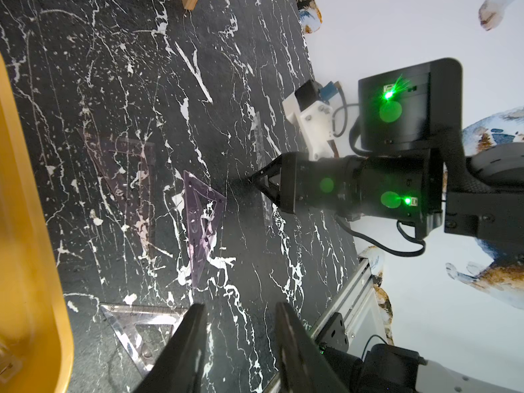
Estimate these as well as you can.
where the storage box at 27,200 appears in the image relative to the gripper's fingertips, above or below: Above.
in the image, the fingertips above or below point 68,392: Above.
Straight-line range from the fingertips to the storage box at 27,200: 130 millimetres.
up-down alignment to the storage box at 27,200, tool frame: Up by 27 millimetres.
